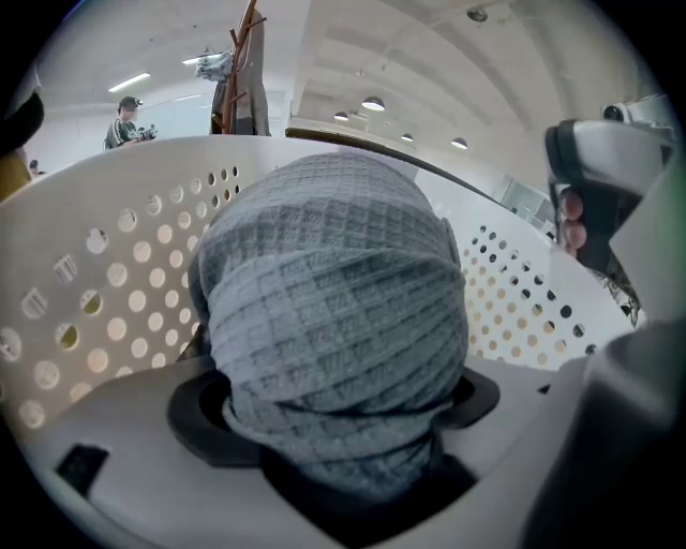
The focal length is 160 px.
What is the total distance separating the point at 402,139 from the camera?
222.12 inches

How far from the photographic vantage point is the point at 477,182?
463.8cm

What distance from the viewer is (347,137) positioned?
46.3 centimetres

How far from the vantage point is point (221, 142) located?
8.1 cm

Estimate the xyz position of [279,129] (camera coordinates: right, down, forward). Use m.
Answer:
(-1.811, -4.059, 3.528)

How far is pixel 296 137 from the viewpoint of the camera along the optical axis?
0.409 metres

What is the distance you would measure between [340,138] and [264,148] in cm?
47.9

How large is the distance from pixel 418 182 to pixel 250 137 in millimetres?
162

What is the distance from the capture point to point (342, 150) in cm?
12.5

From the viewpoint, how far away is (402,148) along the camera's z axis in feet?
19.998

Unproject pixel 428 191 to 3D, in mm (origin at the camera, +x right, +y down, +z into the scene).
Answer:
(87, -82, 144)

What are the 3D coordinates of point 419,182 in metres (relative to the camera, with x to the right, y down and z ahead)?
(0.076, -0.089, 0.141)

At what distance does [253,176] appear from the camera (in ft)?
0.413

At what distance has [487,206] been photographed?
128mm
